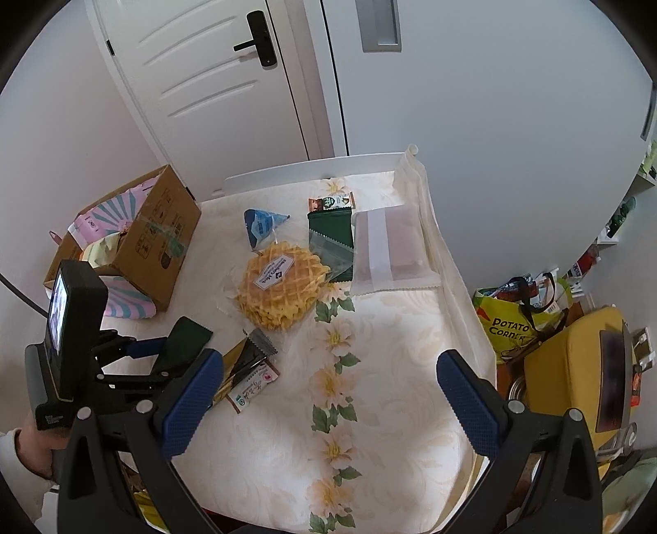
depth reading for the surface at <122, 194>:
28.7 cm
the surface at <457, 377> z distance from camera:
8.4 cm
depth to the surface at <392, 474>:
14.9 cm
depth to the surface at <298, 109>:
91.1 cm
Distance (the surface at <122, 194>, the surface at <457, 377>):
46.9 cm
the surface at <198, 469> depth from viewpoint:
16.5 cm
